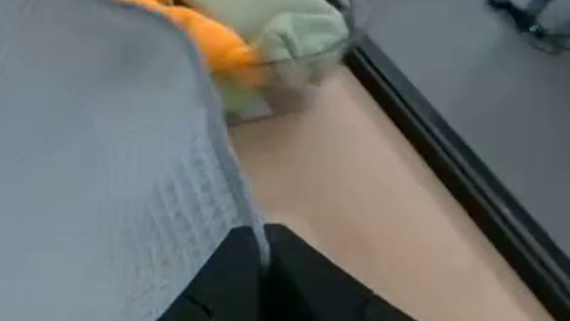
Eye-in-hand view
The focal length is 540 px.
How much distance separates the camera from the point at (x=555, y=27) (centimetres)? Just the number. 269.8
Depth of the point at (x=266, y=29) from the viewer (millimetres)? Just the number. 461
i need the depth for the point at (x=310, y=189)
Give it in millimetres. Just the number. 504
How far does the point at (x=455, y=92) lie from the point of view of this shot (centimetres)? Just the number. 222.3
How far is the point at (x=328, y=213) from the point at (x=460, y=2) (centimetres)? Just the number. 248.5
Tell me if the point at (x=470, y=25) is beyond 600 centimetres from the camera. No.
